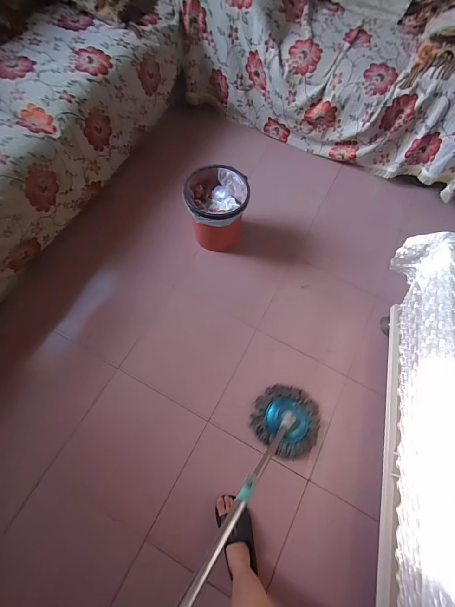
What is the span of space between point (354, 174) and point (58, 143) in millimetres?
1454

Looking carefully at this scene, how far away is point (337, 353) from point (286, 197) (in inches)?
33.06

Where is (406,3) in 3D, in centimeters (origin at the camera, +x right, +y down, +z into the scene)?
(84.7, -141.7, 139.8)

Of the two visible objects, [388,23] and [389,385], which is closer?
[389,385]

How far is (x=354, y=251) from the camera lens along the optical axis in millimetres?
1460

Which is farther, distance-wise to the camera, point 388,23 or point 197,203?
point 388,23

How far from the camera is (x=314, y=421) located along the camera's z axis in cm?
111.3

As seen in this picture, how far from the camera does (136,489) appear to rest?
45.58 inches

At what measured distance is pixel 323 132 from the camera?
1.56m

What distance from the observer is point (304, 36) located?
137.6 cm

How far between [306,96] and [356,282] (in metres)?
0.93

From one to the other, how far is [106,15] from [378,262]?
1.71 m

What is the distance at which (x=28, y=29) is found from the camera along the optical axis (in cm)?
136.9

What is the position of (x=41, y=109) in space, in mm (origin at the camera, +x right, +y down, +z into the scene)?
(-735, -765, 1168)

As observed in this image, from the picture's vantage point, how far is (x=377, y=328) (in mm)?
1268

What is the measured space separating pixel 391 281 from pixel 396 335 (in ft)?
1.13

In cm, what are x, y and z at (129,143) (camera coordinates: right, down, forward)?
(-50.9, -83.4, 154.3)

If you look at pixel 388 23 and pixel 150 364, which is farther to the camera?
pixel 388 23

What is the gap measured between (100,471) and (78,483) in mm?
83

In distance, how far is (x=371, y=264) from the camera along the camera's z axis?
4.634 ft

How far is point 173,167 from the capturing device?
1835 mm

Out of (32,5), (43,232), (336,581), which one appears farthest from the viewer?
(32,5)

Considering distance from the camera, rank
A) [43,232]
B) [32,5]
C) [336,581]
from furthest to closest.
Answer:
1. [32,5]
2. [43,232]
3. [336,581]
